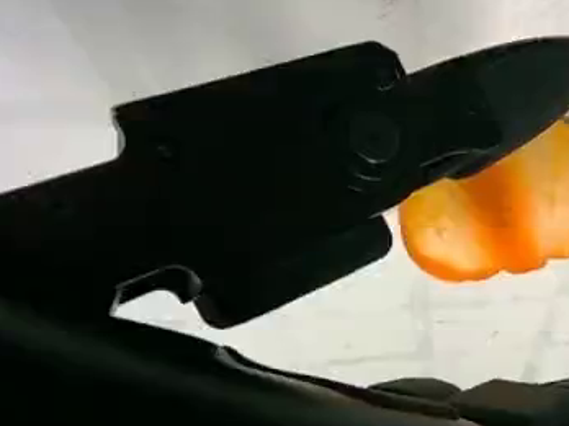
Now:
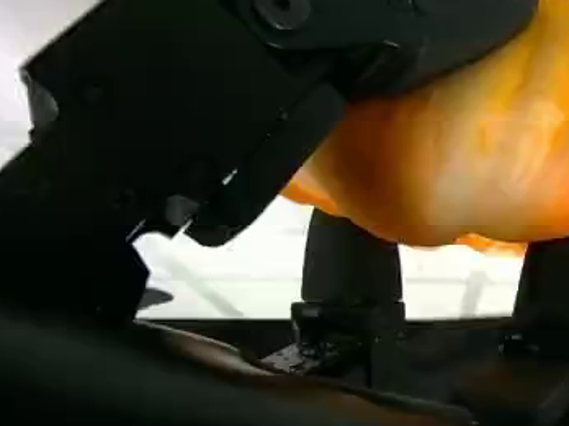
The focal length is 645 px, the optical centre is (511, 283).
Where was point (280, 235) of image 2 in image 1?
[385, 311]
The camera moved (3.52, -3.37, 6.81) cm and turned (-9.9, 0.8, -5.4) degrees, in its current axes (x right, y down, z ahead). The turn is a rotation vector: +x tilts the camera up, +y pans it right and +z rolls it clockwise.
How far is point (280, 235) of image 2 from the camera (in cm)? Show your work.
Match in image 1: (385, 311)
Lens distortion: small
Corrected for the turn = (385, 311) rotated by (9.9, -0.8, 5.4) degrees = (378, 187)
Shift in x = 378 − 280 = 98 px
Pixels from centre = 378 − 511 = -133 px
Depth = (focal length × move right − pixels from centre × move ahead) ÷ shift = (645 × 3.52 − (-133) × 6.81) ÷ 98 = (2270.4 − (-905.73)) ÷ 98 = 3176.13 ÷ 98 = 32.4 cm
